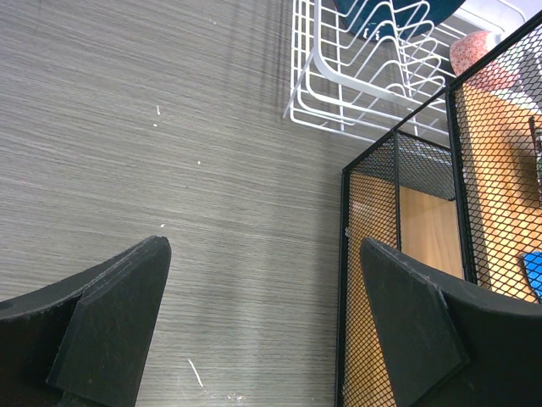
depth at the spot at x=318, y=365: 0.30 m
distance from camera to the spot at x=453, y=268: 0.37 m
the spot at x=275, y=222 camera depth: 0.33 m
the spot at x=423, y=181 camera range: 0.38 m
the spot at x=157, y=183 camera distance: 0.30 m
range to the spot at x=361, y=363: 0.27 m
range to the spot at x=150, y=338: 0.12 m
